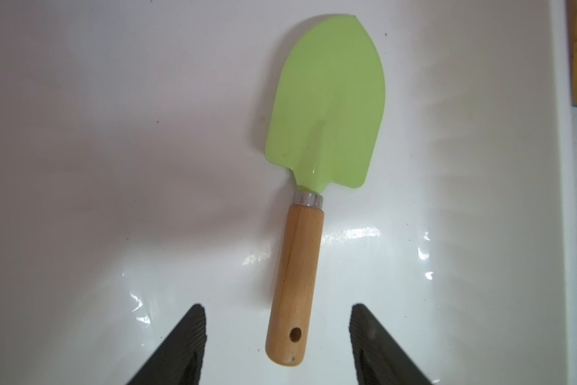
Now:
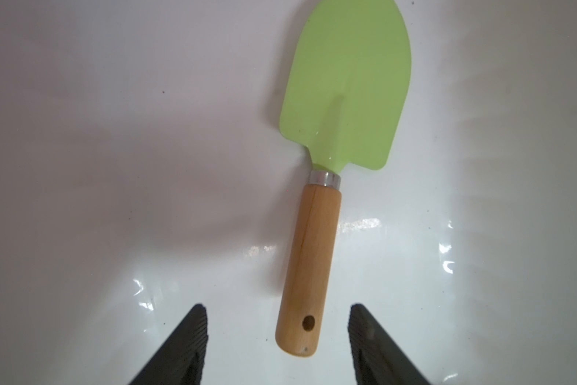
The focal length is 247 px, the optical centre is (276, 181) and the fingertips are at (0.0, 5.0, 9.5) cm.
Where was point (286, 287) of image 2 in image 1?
[274, 301]
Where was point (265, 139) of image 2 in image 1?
[251, 162]
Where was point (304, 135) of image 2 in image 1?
[289, 159]
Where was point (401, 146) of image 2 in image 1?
[379, 163]
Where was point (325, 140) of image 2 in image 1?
[308, 163]
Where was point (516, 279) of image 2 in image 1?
[487, 288]
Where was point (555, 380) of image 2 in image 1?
[525, 382]
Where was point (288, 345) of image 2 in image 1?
[277, 355]
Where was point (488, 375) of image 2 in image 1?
[468, 378]
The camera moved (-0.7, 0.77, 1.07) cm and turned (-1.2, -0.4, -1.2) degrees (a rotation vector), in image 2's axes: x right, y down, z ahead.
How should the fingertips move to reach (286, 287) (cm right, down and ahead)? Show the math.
Match in image 1: (274, 301)
Lens distortion: small
Without the rotation = (274, 301) rotated by (1.2, 0.4, 1.2) degrees = (273, 295)
Parallax in x = 273 - 286 = -13 px
Pixels from centre = 273 - 276 = -3 px
Depth = (focal length * move right - pixels from centre * move ahead) / parallax = (247 * (-0.7) - (-3) * 1.07) / (-13) = (-172.9 - (-3.21)) / (-13) = -169.69 / (-13) = 13.1 cm
Right of the camera: about 0.5 cm
Down from the camera: about 5.3 cm
Offset = (right, down, depth) - fingertips = (0.5, 5.3, 13.1) - (0.0, 5.0, 9.5) = (0.5, 0.3, 3.6) cm
Would the fingertips close on that exact spot? no
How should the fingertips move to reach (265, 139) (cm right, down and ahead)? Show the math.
Match in image 1: (251, 162)
Lens distortion: small, but non-square pixels can throw off triangulation
Estimated depth: about 14.2 cm
Right of the camera: about -0.7 cm
Down from the camera: about -2.2 cm
Offset = (right, down, depth) - fingertips = (-0.7, -2.2, 14.2) - (0.0, 5.0, 9.5) = (-0.7, -7.2, 4.7) cm
Would the fingertips close on that exact spot? no
